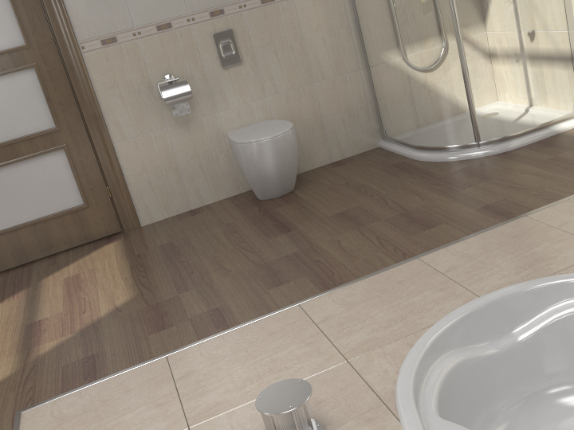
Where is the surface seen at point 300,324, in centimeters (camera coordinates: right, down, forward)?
(5, 38, 246)

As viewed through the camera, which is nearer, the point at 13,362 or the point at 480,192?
the point at 13,362

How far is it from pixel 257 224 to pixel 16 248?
4.51 ft

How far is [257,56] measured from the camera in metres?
4.07

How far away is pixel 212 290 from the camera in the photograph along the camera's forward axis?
2.96 metres

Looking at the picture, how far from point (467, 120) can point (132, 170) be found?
6.12 ft

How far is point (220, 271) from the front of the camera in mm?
3127

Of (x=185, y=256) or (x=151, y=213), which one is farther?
(x=151, y=213)

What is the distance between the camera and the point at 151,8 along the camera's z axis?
3.84 meters

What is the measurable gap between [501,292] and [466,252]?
0.41 metres

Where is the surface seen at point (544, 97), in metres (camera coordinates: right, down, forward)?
(1.37, -0.63, 3.68)

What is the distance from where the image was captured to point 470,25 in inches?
138

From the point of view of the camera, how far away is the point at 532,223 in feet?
8.95

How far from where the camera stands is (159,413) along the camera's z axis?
217cm

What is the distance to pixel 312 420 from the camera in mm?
1910

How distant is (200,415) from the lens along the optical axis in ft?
6.89

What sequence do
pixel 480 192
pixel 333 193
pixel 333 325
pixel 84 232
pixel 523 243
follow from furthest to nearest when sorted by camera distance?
pixel 84 232, pixel 333 193, pixel 480 192, pixel 523 243, pixel 333 325

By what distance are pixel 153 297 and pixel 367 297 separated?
3.32ft

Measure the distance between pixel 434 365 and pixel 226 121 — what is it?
2382mm

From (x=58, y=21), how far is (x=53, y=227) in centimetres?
111

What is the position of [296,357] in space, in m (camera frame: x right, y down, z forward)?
(0.03, 0.45, 2.25)

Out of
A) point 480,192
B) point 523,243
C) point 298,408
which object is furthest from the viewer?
point 480,192
